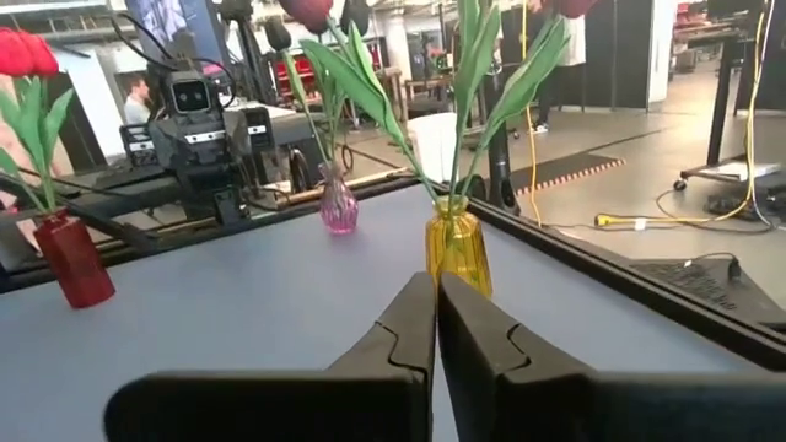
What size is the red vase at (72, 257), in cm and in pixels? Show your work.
Real size ~ 12.8 cm
Endpoints: (51, 215), (96, 304)
Size in the image = sqrt((96 - 51)**2 + (304 - 215)**2) = 100 px
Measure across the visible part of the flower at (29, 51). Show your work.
Real size ~ 4.3 cm
Endpoints: (29, 34), (29, 75)
Size in the image = 75 - 34 = 41 px
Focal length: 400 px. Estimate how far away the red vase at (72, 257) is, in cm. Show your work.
Depth = focal length * real size / size in the image = 400 * 12.8 / 100 = 51.2 cm
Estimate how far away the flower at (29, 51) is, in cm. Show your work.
Depth = focal length * real size / size in the image = 400 * 4.3 / 41 = 42.0 cm
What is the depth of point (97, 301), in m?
0.53
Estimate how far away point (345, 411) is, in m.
0.03
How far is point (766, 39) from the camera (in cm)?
236.7
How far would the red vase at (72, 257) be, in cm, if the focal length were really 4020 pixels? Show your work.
Depth = focal length * real size / size in the image = 4020 * 12.8 / 100 = 514.6 cm
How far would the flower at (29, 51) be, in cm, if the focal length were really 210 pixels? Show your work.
Depth = focal length * real size / size in the image = 210 * 4.3 / 41 = 22.0 cm
